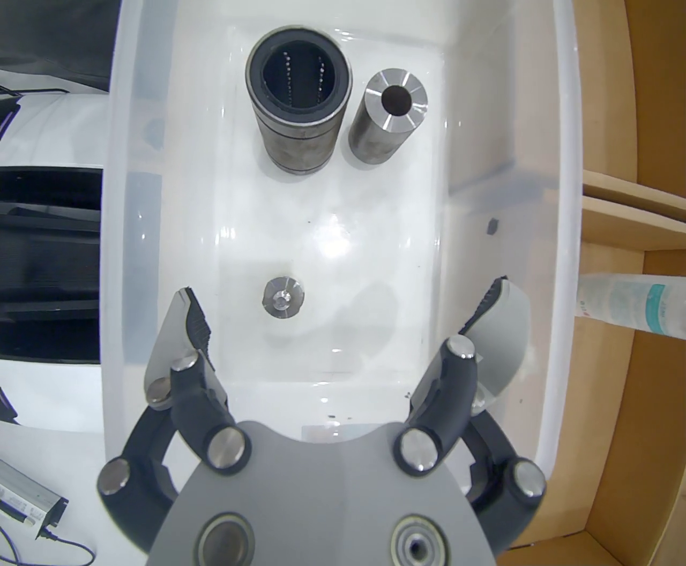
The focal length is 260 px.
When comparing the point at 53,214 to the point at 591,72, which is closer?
the point at 591,72

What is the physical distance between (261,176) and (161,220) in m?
0.077

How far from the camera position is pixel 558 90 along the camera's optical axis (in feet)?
0.353

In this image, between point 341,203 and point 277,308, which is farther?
point 341,203

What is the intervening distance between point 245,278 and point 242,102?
12.8cm

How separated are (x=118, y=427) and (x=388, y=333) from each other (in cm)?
16.9

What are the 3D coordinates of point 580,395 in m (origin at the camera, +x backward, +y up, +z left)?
(-0.225, -0.116, -0.234)

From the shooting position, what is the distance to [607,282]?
17.9 centimetres

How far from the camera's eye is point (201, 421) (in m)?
0.068

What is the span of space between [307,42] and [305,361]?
0.198 metres

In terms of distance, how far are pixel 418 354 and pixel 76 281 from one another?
0.579 m

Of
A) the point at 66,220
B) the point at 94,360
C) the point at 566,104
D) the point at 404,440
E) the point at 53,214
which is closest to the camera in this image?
the point at 404,440

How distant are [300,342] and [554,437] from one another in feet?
0.520

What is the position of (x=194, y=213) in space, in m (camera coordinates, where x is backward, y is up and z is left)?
(-0.181, 0.043, 0.101)

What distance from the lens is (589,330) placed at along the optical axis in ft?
0.727

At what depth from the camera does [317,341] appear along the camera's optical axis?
19.9cm

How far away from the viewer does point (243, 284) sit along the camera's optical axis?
0.189m

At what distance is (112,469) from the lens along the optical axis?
64 mm

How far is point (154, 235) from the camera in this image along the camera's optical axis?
0.574ft

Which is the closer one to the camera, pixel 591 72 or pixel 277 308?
pixel 277 308

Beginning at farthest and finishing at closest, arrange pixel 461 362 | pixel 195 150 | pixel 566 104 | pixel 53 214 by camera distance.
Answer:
pixel 53 214 > pixel 195 150 > pixel 566 104 > pixel 461 362

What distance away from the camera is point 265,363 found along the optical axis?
0.195 m

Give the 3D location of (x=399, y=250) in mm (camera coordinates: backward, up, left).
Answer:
(-202, 18, -50)
